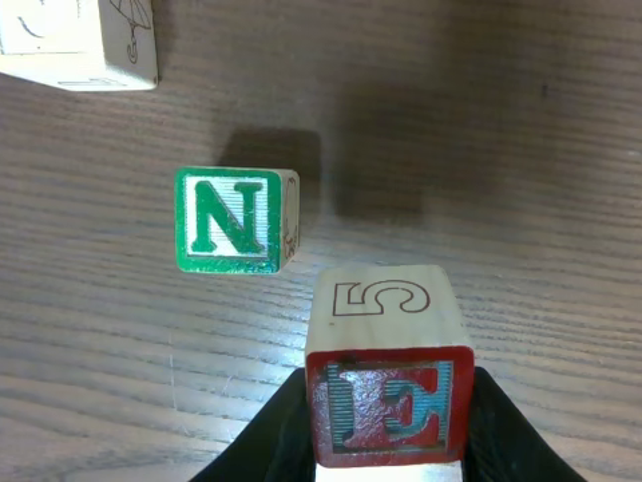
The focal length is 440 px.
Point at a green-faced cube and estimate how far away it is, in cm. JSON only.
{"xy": [236, 202], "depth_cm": 11.9}
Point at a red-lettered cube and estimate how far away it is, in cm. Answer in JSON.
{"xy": [391, 362], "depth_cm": 7.6}
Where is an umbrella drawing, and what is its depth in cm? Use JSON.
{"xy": [138, 19], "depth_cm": 12.9}
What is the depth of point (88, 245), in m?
0.150
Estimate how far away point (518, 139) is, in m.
0.148
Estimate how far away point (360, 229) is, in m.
0.151
